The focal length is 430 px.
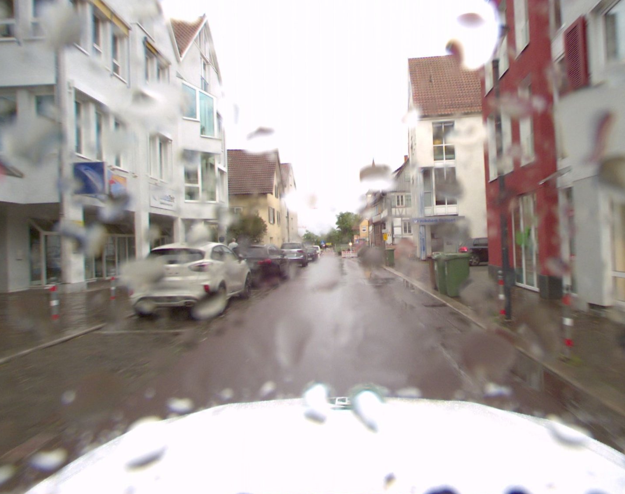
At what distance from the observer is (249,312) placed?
8.72 m

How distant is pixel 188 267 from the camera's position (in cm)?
856

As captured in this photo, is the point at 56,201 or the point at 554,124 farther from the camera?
the point at 56,201

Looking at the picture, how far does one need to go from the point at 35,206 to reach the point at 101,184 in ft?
9.47

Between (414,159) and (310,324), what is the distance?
24165 millimetres

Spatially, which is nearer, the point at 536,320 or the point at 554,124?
the point at 536,320

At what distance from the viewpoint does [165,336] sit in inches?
329

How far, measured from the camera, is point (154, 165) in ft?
64.5

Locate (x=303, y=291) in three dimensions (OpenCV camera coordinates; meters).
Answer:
(-0.22, 1.27, 12.44)

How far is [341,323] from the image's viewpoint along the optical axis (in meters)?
7.62

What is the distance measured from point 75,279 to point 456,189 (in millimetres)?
21504

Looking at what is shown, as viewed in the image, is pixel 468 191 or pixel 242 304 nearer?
pixel 242 304

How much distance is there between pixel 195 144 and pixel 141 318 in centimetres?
1593

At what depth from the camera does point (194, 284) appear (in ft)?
28.0

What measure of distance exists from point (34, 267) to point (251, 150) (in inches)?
1173

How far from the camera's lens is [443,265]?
1109 cm

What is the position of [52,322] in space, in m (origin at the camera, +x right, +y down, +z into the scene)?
(-4.40, 1.26, 7.62)

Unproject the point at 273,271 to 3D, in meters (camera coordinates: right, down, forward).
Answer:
(-1.27, 0.79, 14.54)

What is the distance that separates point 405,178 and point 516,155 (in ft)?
104

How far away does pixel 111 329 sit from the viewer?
27.2 feet

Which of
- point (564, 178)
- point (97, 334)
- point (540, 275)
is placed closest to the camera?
point (97, 334)

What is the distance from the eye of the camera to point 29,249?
15717mm

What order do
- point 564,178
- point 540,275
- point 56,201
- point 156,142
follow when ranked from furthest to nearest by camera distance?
point 156,142 > point 56,201 > point 540,275 > point 564,178
